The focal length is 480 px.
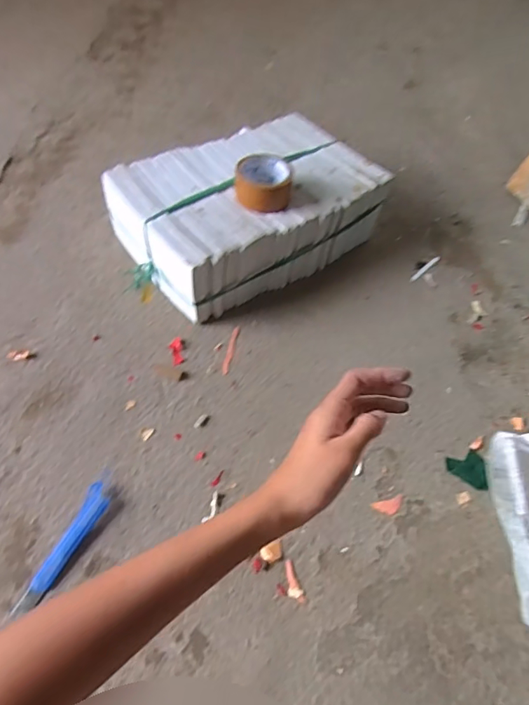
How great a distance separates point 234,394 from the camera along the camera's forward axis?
73.2 centimetres

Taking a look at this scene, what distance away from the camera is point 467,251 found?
0.96 m

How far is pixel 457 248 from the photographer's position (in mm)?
967

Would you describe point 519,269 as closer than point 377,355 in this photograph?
No

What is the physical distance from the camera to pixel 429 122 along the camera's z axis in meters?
1.29

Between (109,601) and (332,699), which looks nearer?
(109,601)

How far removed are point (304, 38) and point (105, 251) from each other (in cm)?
112.5

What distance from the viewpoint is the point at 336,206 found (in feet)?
2.65

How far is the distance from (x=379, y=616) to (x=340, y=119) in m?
1.16

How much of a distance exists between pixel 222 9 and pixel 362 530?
1683mm

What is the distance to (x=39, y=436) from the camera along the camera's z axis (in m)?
0.67

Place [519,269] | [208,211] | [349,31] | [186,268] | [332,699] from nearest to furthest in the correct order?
[332,699], [186,268], [208,211], [519,269], [349,31]

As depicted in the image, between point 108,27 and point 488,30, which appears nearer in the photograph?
point 108,27

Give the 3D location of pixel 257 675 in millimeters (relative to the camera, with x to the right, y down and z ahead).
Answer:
(-8, 356, 528)

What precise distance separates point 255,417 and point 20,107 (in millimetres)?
998

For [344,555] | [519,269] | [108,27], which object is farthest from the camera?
[108,27]

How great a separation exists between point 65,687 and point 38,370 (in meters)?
0.55

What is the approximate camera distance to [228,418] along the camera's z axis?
707 millimetres

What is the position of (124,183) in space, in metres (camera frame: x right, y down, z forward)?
(-0.232, -0.282, 0.797)

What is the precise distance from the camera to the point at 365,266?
913 millimetres

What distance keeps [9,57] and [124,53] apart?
0.31 m

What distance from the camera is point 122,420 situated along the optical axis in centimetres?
69.0

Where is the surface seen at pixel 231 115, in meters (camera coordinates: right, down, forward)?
(-0.084, -0.611, 1.235)
